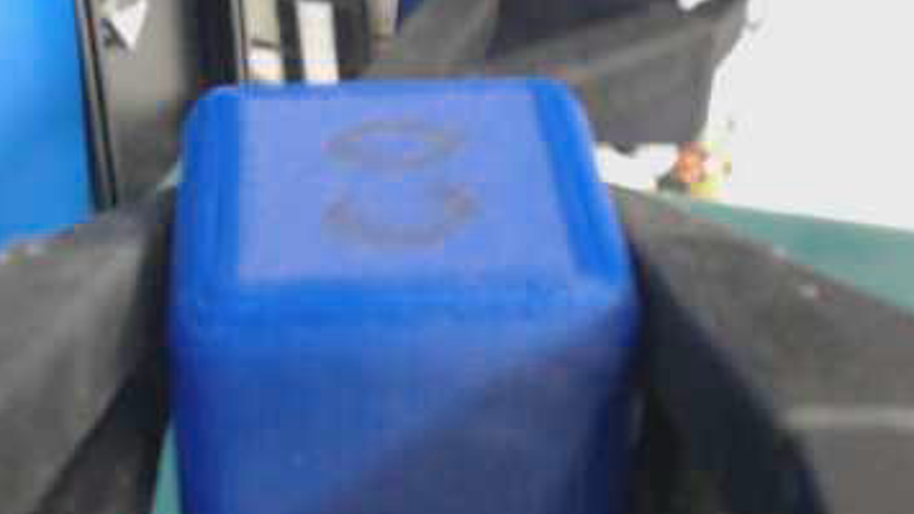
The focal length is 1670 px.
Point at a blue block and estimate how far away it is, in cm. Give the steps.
Location: (406, 296)
Edge pixels: (176, 376), (630, 364)
Apparent size = √((630 - 176)² + (376 - 364)²) = 454 px
Physical size ≈ 3.4 cm
Depth = focal length × physical size / apparent size = 1670 × 3.4 / 454 = 12.5 cm
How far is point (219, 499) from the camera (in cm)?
13.1
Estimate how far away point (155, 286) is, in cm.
14.1
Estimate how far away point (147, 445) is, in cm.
14.3
